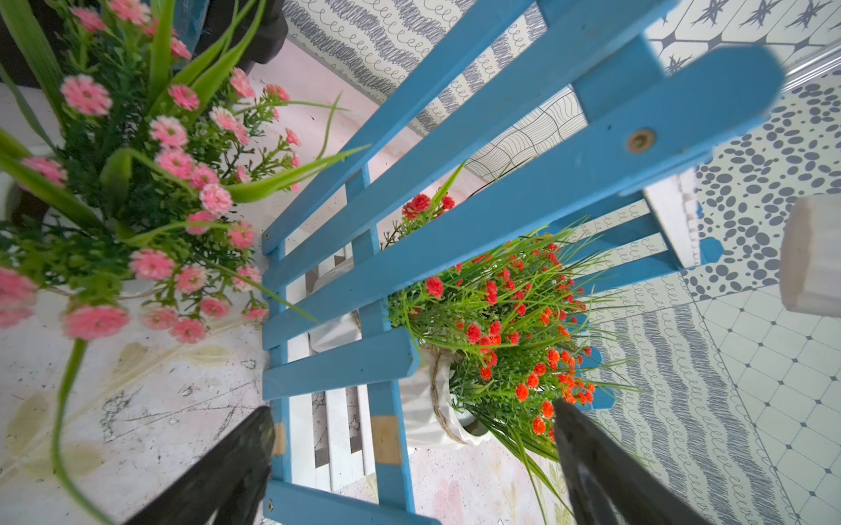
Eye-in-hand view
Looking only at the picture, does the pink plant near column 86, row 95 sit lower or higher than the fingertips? Higher.
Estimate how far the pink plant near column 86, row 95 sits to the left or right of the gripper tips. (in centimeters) Left by 10.7 cm.
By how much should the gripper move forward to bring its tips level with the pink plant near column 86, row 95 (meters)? Approx. 0.045 m.
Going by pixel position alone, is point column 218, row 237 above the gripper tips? Yes.
